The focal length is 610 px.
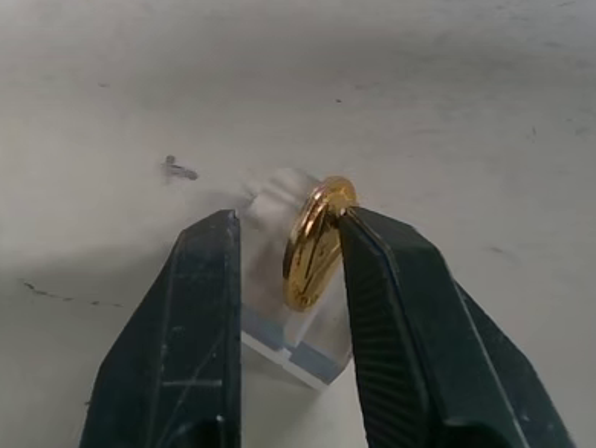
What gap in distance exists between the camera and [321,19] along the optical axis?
16.3 centimetres

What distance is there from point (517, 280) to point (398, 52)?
0.067 meters

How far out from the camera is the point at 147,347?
0.218 feet

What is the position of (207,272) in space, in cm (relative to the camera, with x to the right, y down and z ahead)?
(-1.1, 0.6, 7.5)

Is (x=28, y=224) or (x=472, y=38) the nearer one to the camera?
(x=28, y=224)

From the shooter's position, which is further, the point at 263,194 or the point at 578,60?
the point at 578,60

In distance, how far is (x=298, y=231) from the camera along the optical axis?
97 mm

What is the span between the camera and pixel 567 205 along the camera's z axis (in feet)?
0.480

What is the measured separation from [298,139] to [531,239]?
0.056 m

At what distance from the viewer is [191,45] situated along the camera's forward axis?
0.151 meters

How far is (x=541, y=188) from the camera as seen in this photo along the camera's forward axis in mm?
147

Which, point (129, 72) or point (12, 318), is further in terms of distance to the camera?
point (129, 72)

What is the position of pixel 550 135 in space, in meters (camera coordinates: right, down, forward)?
(0.063, -0.022, 0.157)

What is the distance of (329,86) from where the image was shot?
15.1cm

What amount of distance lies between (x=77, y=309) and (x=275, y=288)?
1.56 inches

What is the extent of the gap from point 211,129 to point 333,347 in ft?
0.200

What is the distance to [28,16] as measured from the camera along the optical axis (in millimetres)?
148

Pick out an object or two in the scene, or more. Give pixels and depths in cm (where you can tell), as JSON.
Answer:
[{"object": "clear square plastic case", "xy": [283, 337]}, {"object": "small shiny gold coin", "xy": [317, 240], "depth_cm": 9.9}]
